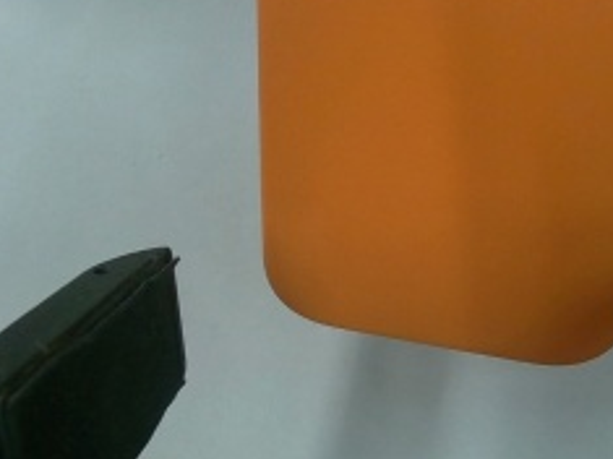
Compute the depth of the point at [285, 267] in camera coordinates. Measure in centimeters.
Roughly 11.5 cm.
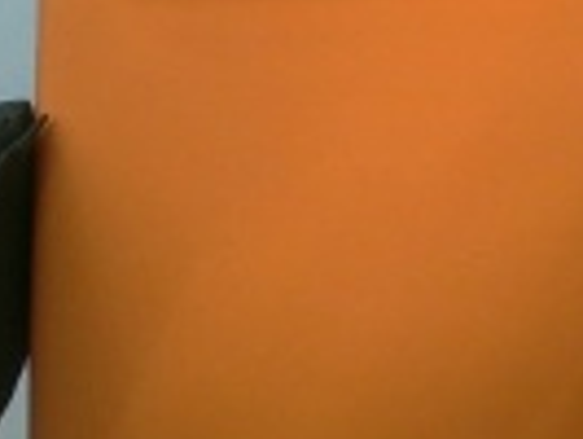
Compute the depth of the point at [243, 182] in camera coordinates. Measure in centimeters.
Roughly 8.5 cm.
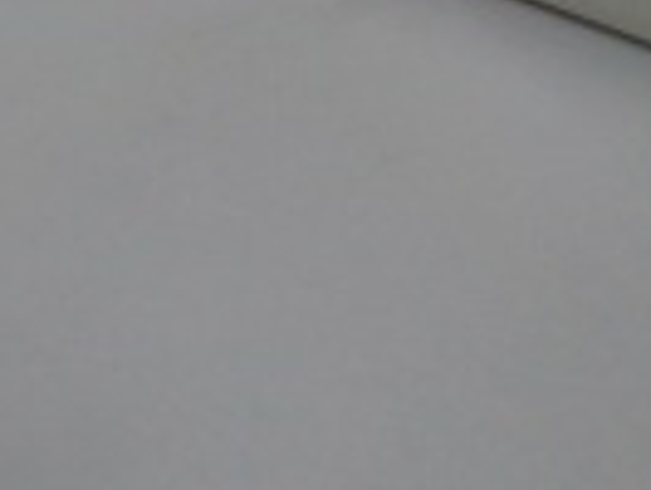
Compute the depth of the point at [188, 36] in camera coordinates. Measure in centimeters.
Roughly 39.1 cm.
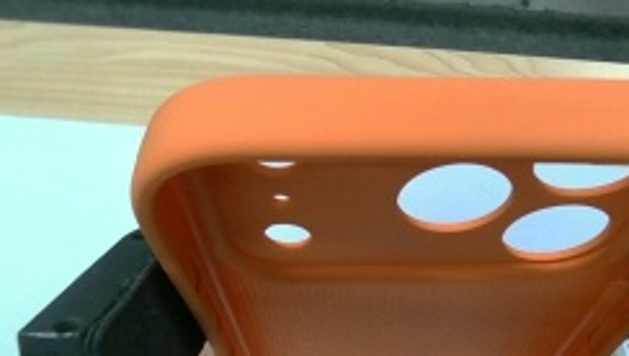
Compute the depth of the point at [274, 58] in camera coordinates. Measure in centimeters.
Roughly 34.5 cm.
